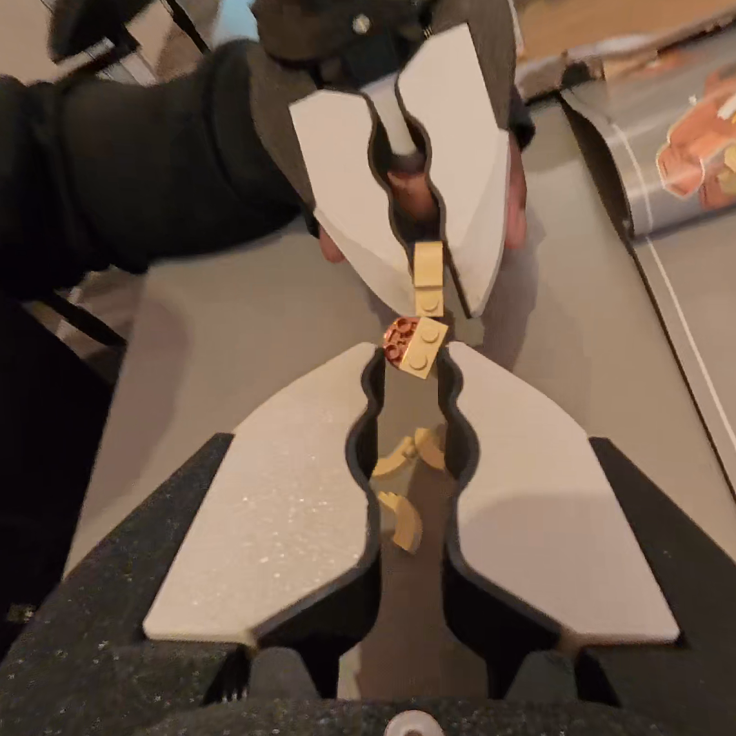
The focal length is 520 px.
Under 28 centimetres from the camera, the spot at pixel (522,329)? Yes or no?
yes
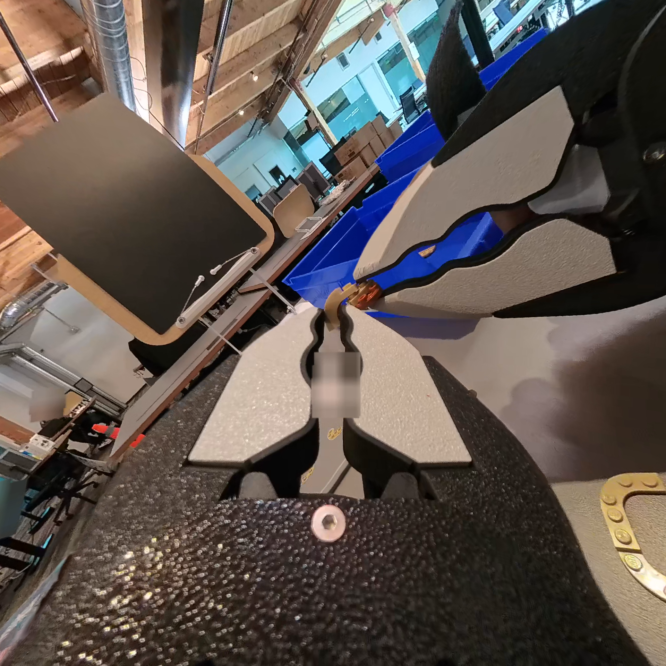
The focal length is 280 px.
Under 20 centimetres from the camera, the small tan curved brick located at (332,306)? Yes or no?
yes
